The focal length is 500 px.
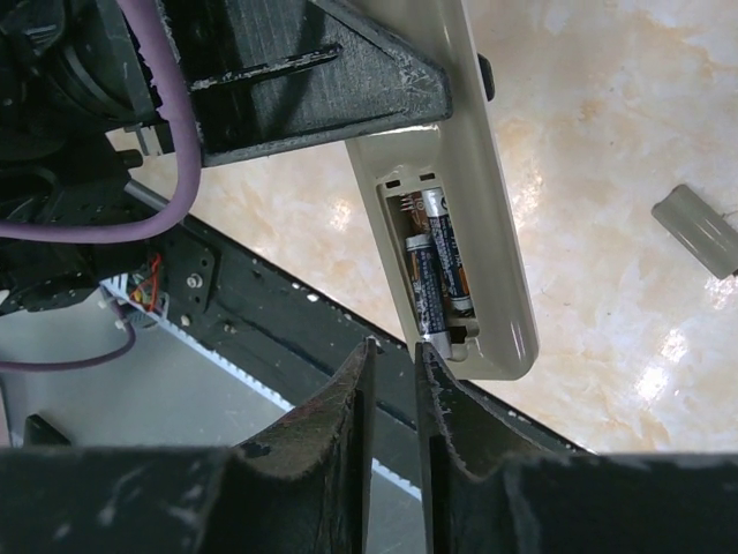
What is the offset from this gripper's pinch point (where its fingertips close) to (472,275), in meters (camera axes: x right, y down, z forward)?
(0.025, -0.022, 0.010)

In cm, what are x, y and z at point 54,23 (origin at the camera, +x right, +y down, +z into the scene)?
(-11.3, -9.1, 18.8)

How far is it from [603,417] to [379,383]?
0.176 m

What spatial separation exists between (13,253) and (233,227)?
6.10 inches

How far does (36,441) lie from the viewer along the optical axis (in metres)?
0.703

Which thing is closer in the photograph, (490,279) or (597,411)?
(490,279)

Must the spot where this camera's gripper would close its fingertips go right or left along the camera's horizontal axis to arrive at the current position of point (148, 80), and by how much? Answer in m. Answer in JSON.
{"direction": "left", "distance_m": 0.077}

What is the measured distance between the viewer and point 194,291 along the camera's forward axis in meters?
0.478

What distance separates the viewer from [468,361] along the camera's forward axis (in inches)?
6.77

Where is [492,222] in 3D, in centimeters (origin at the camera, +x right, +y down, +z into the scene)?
(3.8, -1.7, 15.1)

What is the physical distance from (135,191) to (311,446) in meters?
0.473

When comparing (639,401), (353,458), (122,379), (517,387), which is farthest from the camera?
(122,379)

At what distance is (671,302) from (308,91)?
0.855ft

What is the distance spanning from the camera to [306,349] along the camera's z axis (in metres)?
0.444

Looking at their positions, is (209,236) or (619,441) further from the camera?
(209,236)

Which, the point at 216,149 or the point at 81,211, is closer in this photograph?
the point at 216,149

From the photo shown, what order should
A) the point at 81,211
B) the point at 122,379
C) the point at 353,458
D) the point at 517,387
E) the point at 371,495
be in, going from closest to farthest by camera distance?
the point at 353,458 → the point at 81,211 → the point at 517,387 → the point at 371,495 → the point at 122,379

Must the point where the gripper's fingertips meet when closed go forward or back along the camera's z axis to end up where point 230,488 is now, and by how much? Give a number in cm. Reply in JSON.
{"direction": "back", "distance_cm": 11.3}

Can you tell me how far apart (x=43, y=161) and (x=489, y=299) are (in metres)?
0.213

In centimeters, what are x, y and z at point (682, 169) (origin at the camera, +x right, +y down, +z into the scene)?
(17.9, -6.2, 27.1)

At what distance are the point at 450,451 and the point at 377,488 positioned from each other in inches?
16.32

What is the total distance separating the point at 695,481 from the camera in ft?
0.103

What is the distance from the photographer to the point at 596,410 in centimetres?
33.8

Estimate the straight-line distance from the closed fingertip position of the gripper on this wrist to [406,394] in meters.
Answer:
0.271

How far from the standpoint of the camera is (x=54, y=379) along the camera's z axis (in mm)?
655

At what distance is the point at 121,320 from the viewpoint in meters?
0.538

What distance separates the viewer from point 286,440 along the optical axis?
0.078 meters
